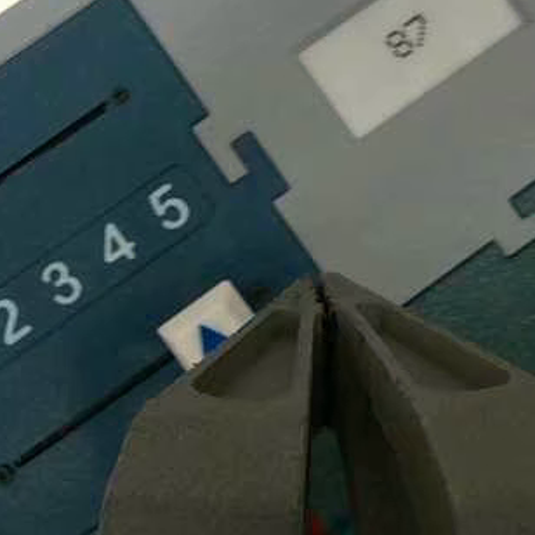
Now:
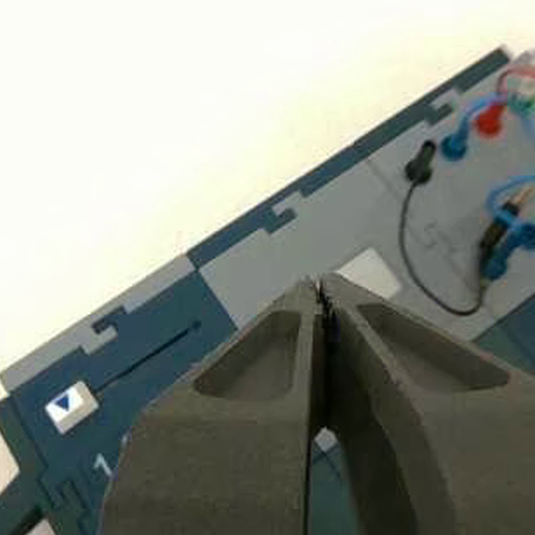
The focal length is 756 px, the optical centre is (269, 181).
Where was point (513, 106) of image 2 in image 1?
out of view
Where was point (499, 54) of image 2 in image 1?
out of view
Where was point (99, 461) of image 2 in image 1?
out of view
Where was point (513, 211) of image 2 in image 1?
out of view
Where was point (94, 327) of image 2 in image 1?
out of view
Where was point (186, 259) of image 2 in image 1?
out of view
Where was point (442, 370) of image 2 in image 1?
on the gripper
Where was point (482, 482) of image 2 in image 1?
on the gripper
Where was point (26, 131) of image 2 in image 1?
out of view
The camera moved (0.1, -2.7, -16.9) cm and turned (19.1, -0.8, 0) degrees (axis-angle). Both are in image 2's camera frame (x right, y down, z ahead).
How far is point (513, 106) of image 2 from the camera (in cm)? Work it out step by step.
In image 1: out of view, so can't triangulate
Depth by eye ≈ 38.3 cm
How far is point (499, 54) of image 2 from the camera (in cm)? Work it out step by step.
In image 1: out of view, so can't triangulate
Depth by eye ≈ 39.5 cm
